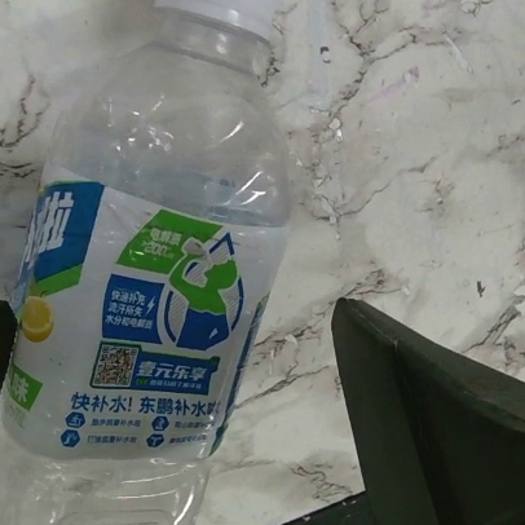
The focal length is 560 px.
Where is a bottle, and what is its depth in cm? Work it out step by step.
Pixel: (154, 254)
Endpoints: (34, 217), (272, 281)
Apparent span = √((272 - 34)² + (281 - 217)²) = 246 px
Physical span ≈ 6.1 cm
Distance = focal length × physical span / apparent span = 560 × 6.1 / 246 = 13.9 cm
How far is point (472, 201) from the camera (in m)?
0.235
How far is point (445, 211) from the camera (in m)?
0.232
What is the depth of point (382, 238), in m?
0.227
